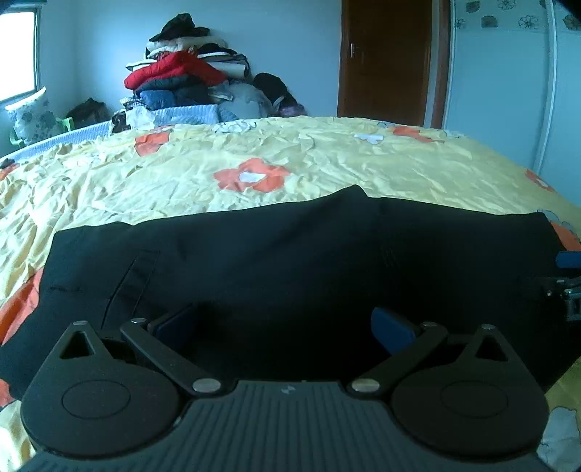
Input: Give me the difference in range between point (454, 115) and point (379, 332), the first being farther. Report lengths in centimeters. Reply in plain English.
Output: The extra depth of point (454, 115) over point (379, 332) is 100.9 cm.
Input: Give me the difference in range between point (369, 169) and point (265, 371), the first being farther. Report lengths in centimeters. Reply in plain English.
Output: The extra depth of point (369, 169) over point (265, 371) is 22.7 cm.
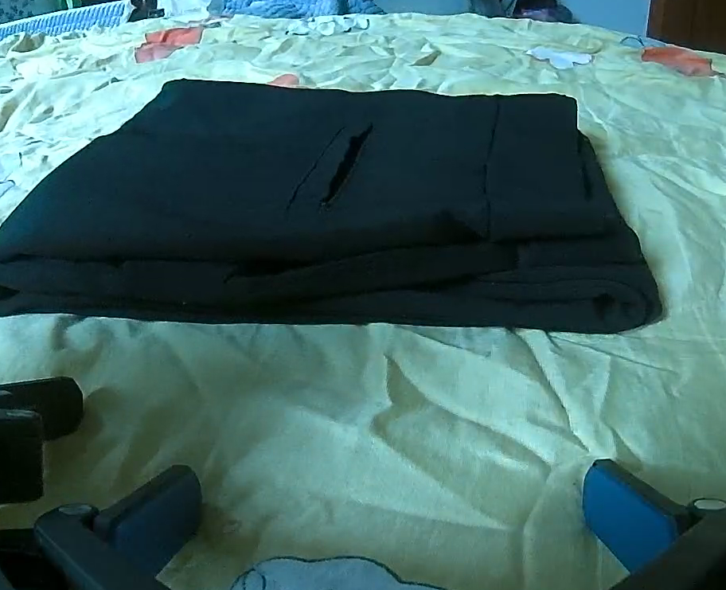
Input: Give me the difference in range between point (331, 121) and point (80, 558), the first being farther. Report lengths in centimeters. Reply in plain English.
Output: The extra depth of point (331, 121) over point (80, 558) is 22.7 cm.
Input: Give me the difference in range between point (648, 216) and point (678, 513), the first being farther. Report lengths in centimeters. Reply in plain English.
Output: The extra depth of point (648, 216) over point (678, 513) is 15.2 cm.
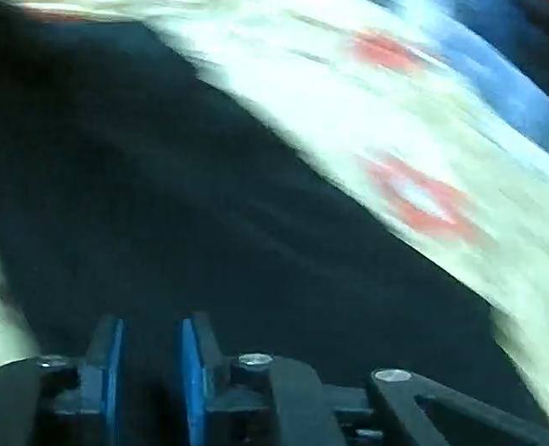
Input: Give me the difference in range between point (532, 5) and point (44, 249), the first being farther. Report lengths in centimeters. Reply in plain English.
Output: The extra depth of point (532, 5) over point (44, 249) is 147.4 cm.
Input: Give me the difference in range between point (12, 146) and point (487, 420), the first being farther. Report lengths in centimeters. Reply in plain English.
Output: The extra depth of point (12, 146) over point (487, 420) is 19.0 cm.
